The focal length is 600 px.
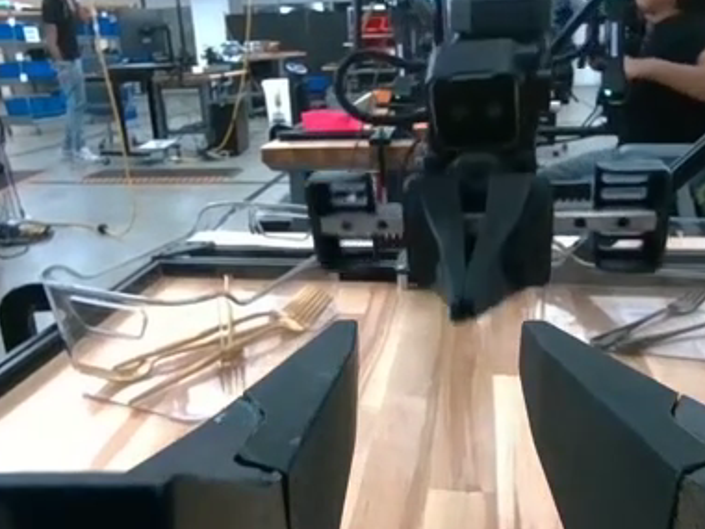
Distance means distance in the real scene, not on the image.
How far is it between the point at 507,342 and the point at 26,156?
584.6 centimetres

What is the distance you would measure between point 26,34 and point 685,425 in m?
5.928

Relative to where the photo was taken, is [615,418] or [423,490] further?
[423,490]

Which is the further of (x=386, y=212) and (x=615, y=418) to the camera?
(x=386, y=212)

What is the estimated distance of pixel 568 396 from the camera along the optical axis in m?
0.083

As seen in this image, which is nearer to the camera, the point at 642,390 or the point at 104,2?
the point at 642,390

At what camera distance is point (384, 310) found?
65.0cm

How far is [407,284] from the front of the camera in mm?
709

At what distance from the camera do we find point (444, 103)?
0.299 metres

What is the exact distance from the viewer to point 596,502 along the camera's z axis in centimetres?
7.6

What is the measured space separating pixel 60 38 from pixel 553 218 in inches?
219.04

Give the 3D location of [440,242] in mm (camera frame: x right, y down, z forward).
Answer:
(40, -10, 270)

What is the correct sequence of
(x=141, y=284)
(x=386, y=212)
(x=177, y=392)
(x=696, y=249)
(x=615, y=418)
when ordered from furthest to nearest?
(x=141, y=284), (x=696, y=249), (x=177, y=392), (x=386, y=212), (x=615, y=418)

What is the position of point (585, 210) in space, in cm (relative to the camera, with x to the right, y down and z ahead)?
(12.3, -2.8, 30.8)

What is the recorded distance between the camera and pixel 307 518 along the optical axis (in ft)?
0.222

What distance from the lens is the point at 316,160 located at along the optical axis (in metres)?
1.781

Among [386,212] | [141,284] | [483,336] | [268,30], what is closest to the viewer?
[386,212]

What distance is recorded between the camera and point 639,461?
65 mm

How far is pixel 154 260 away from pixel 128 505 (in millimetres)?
781

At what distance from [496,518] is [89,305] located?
33.0 centimetres

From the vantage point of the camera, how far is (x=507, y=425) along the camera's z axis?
443 millimetres

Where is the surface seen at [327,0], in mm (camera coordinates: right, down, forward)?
(-203, -2165, 4879)

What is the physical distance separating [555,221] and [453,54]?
102 mm
